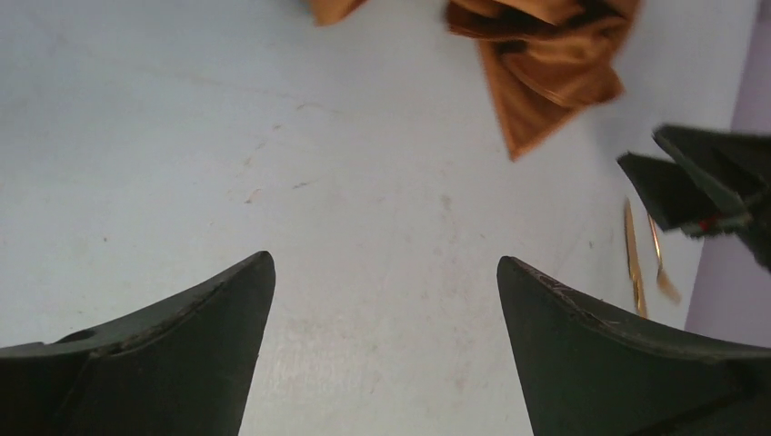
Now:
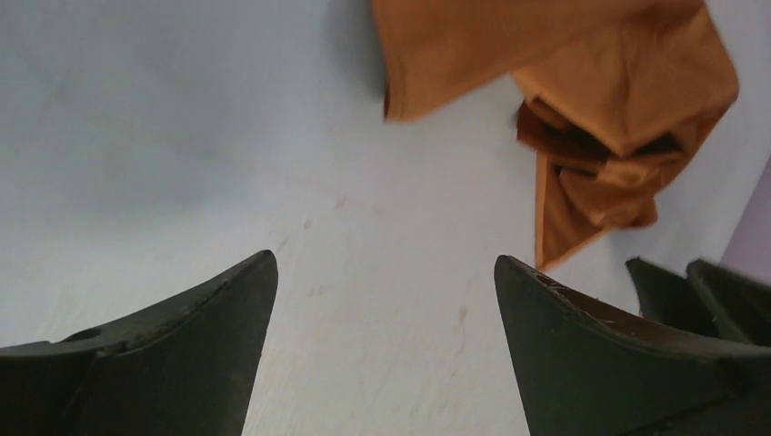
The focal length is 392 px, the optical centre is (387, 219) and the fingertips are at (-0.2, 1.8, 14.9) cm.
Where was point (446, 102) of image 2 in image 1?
[363, 1]
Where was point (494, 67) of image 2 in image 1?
out of view
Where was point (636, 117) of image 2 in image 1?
out of view
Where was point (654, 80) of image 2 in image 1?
out of view
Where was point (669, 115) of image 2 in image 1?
out of view
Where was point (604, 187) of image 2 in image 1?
[554, 66]
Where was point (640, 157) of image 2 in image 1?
[578, 28]
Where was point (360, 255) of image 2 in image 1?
[330, 151]
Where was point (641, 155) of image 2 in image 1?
[578, 26]
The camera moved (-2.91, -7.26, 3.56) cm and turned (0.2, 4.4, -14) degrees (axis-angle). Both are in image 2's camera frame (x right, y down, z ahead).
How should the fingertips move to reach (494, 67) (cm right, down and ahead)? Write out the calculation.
In image 1: out of view, so can't triangulate
Depth by eye ≈ 18.4 cm
Right of the camera = (x − centre x) × depth ÷ focal length = (494 − 387) × 18.4 ÷ 392 = 5.0 cm
Down from the camera = (y − centre y) × depth ÷ focal length = (67 − 219) × 18.4 ÷ 392 = -7.1 cm
Offset = (right, down, depth) − fingertips = (5.0, -7.1, 18.4) − (-0.2, 1.8, 14.9) = (5.2, -8.9, 3.5) cm
Between the fingers? no
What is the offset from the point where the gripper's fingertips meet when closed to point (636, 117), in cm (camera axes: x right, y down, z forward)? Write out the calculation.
In image 1: out of view, so can't triangulate
Depth by eye ≈ 24.5 cm
Right of the camera ≈ 15.8 cm
Down from the camera ≈ -6.5 cm
Offset = (right, down, depth) − fingertips = (15.8, -6.5, 24.5) − (-0.2, 1.8, 14.9) = (16.0, -8.3, 9.6) cm
Between the fingers? no
